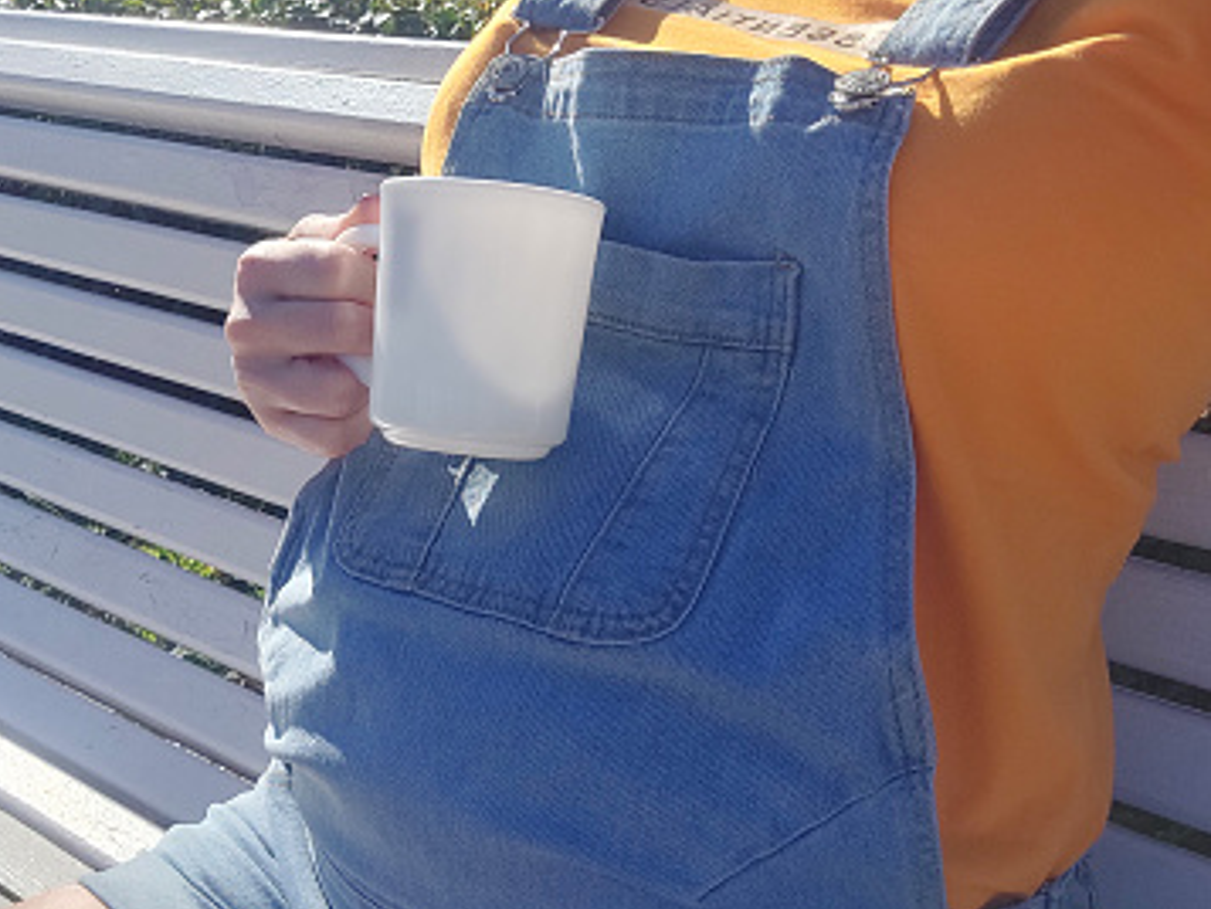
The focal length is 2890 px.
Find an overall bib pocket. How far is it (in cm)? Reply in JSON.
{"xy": [608, 469], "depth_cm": 107.4}
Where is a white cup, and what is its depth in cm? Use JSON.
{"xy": [479, 313], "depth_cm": 101.7}
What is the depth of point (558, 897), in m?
1.05
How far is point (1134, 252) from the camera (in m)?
1.01
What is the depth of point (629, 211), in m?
1.10
